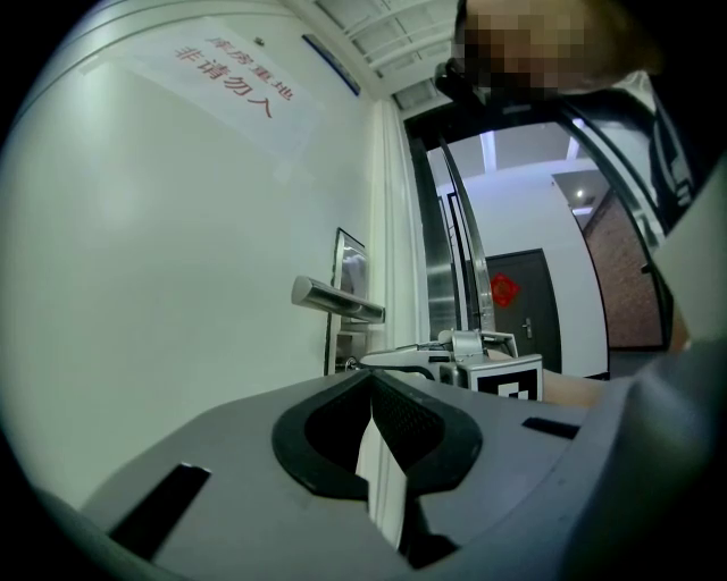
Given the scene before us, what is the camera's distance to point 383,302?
0.920ft

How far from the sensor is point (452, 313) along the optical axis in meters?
0.568

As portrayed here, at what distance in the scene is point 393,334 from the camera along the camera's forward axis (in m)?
0.284

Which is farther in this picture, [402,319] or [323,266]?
[402,319]

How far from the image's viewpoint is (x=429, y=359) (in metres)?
0.170

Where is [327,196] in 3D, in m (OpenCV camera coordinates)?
(-0.057, -0.143, 0.241)

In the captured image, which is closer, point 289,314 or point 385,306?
point 289,314

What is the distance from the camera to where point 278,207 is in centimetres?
17.2

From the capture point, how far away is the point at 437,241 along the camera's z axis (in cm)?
66.6

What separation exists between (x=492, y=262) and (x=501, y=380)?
417.8cm

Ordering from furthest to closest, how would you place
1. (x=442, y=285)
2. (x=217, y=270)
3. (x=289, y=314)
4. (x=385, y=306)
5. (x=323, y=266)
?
(x=442, y=285) > (x=385, y=306) > (x=323, y=266) > (x=289, y=314) > (x=217, y=270)

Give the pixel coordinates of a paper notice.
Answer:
(222,85)

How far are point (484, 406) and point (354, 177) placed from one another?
1.253ft

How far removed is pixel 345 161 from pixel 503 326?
3.982 m

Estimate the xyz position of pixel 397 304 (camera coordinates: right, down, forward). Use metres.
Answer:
(0.057, 0.027, 0.303)

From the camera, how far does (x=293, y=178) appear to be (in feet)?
0.621

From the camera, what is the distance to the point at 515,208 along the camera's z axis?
277.8 cm

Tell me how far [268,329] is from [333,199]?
0.698 feet
